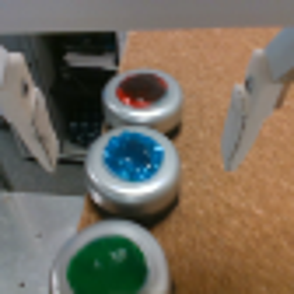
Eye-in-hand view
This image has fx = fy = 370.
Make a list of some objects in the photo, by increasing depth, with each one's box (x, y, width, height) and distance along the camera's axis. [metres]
green push button: [66, 234, 81, 60], 0.204 m
blue push button: [102, 130, 62, 52], 0.254 m
red push button: [116, 74, 52, 34], 0.306 m

